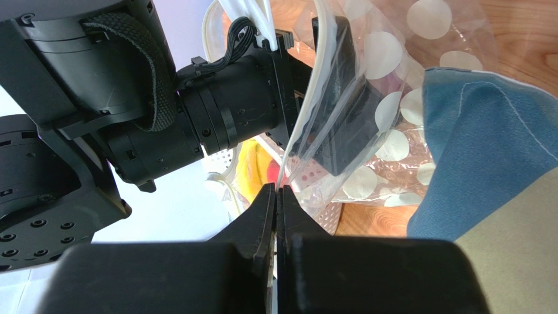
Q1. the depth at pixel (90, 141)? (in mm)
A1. 151 mm, roughly.

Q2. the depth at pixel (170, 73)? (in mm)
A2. 146 mm, roughly.

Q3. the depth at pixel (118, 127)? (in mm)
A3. 153 mm, roughly.

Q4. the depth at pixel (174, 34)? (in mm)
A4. 538 mm, roughly.

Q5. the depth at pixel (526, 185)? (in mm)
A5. 135 mm, roughly.

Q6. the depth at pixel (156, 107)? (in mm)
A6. 144 mm, roughly.

